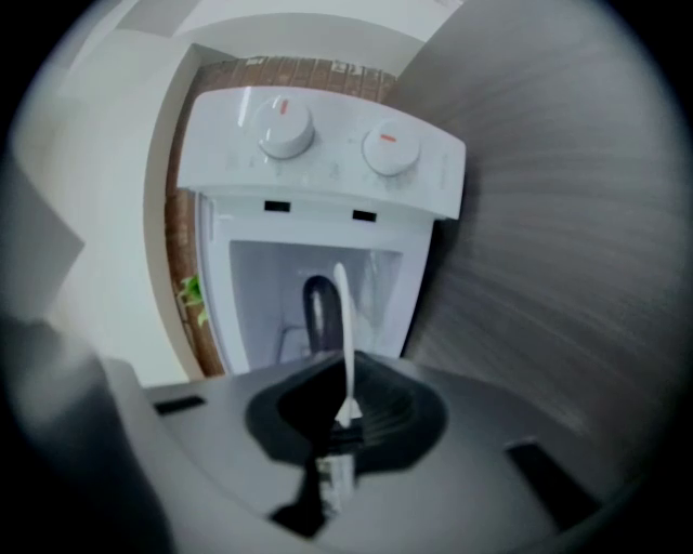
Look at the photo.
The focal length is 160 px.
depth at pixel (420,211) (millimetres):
136
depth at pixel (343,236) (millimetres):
150
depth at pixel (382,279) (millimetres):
215
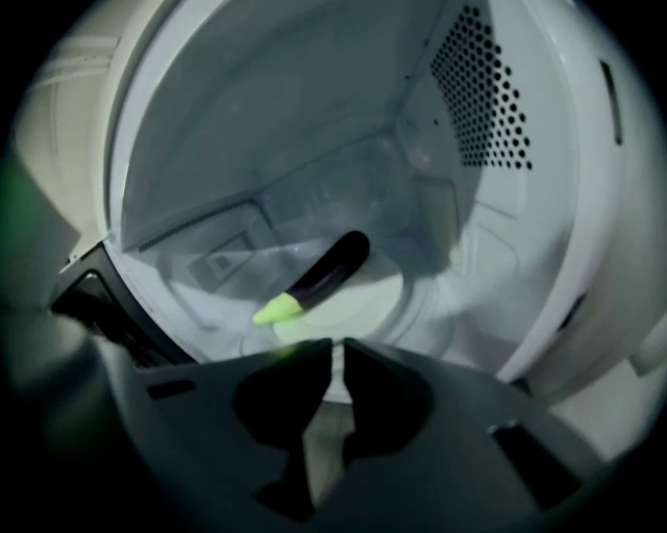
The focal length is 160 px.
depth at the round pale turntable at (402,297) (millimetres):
136
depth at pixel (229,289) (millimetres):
221
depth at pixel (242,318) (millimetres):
209
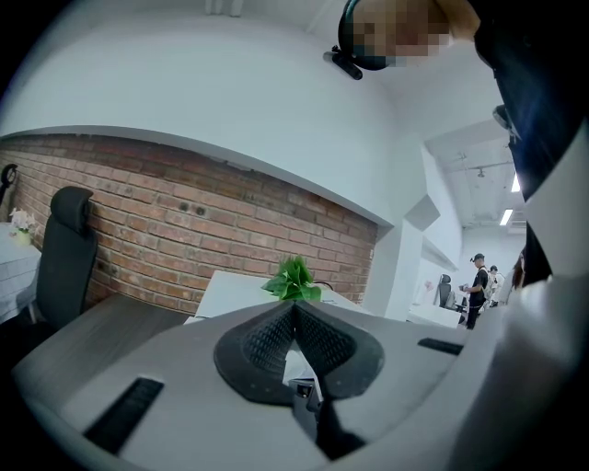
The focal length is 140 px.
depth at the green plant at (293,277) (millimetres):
329
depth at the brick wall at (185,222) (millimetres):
468
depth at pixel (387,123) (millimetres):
870
